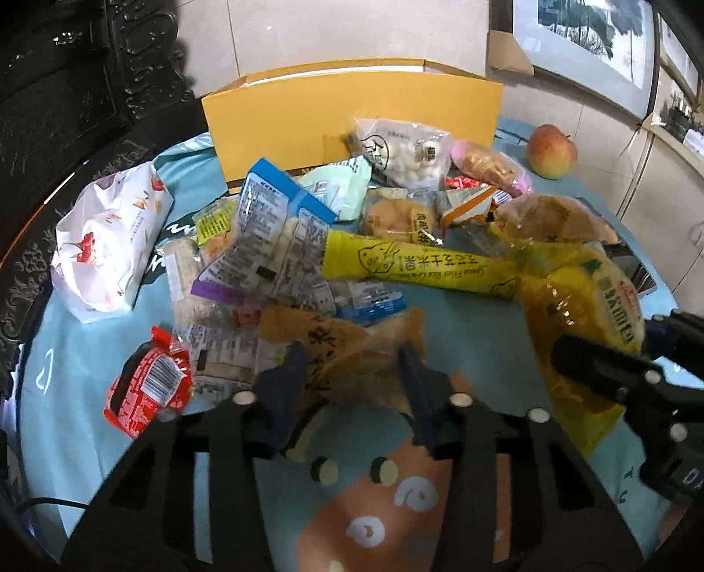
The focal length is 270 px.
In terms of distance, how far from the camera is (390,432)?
122 mm

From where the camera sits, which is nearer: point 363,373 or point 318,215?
point 363,373

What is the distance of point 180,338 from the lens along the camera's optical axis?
143mm

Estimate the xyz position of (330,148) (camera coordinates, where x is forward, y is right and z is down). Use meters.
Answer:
(0.258, -0.021, -0.137)

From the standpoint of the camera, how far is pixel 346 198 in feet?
0.69

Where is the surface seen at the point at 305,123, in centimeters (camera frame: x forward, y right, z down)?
(23.2, -4.4, -15.4)

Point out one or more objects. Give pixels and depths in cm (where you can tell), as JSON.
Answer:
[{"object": "red packet", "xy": [148, 387], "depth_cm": 11.5}, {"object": "teal cloth", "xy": [109, 462]}, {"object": "long yellow cracker sleeve", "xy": [417, 265], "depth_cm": 15.9}, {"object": "white bag", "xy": [109, 242]}, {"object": "open yellow box", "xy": [353, 111], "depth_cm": 22.8}, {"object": "tan crinkled packet", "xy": [353, 348], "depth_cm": 12.3}]

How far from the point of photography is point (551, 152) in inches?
9.84

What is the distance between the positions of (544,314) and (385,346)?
76mm

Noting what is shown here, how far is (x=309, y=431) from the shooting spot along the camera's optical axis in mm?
125

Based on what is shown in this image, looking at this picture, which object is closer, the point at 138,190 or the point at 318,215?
the point at 318,215

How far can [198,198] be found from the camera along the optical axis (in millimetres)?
287

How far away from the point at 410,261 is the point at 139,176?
298mm

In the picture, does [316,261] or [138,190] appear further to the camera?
[138,190]

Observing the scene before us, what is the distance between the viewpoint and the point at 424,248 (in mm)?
164

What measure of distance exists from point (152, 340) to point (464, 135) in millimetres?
358

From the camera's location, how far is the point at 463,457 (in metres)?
0.05

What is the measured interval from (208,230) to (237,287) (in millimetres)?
108
